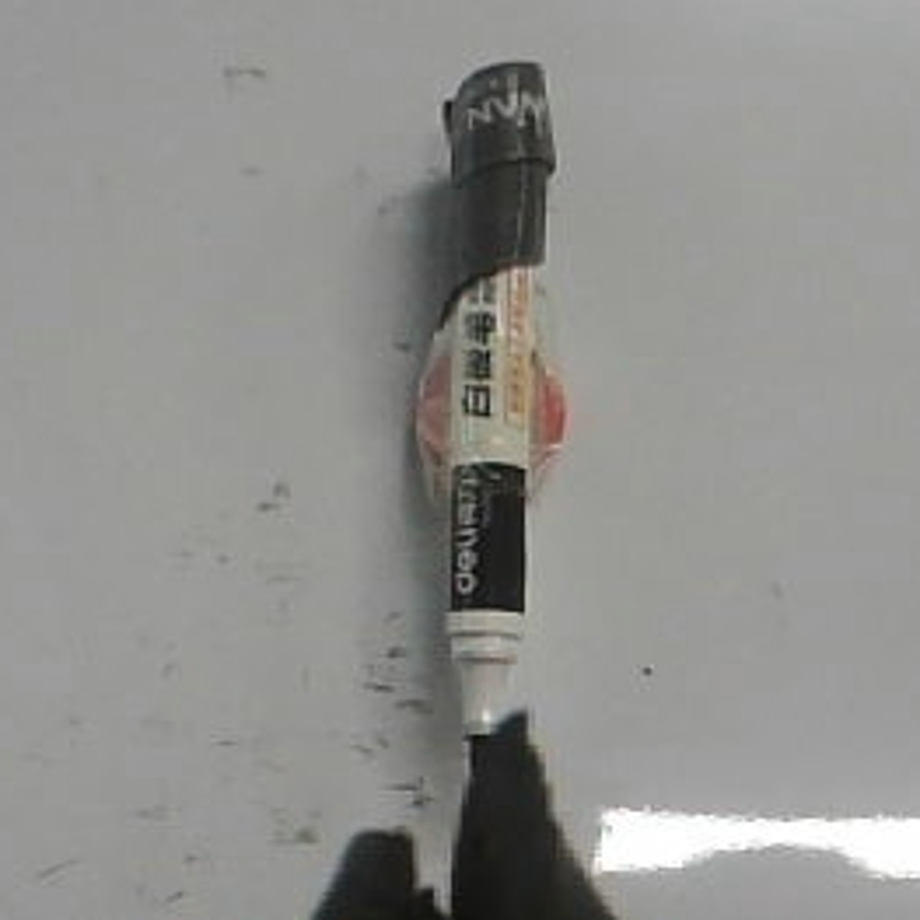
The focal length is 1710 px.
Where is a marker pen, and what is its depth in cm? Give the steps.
Location: (505, 407)
Edges: (491, 68), (491, 729)
Apparent span = 729 − 68 = 661 px
True span ≈ 12.7 cm
Distance = focal length × true span ÷ apparent span = 1710 × 12.7 ÷ 661 = 32.9 cm
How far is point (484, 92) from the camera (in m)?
0.33
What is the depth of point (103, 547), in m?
0.34
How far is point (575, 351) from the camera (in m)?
0.35
